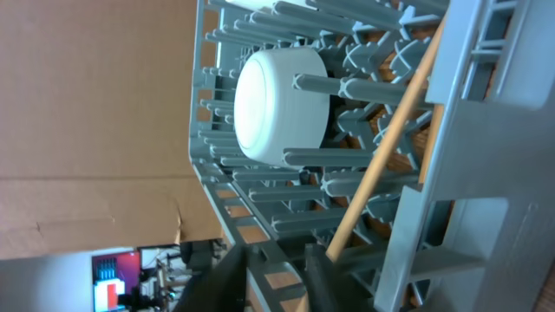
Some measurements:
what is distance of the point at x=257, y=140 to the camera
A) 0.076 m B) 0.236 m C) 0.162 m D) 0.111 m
B)
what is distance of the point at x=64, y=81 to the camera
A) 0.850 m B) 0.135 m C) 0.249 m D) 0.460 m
D)
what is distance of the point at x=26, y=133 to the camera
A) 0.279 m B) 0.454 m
B)
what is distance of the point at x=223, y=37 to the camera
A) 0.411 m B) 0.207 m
A)
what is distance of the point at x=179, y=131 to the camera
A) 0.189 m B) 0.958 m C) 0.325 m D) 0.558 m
D)
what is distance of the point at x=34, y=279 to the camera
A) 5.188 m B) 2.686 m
B)
